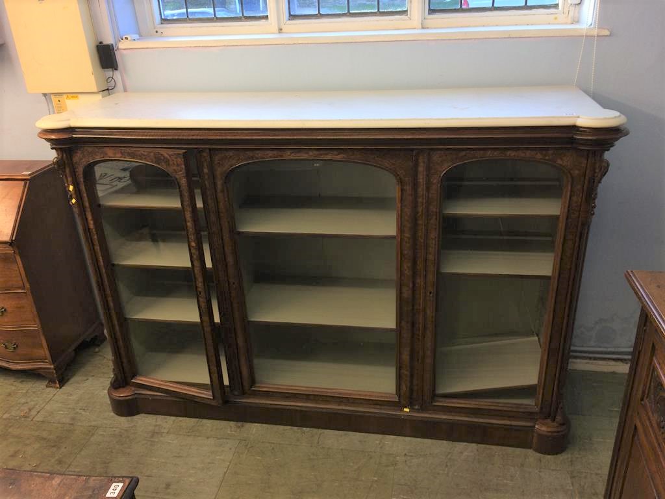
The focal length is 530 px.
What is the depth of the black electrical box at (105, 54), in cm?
218.6
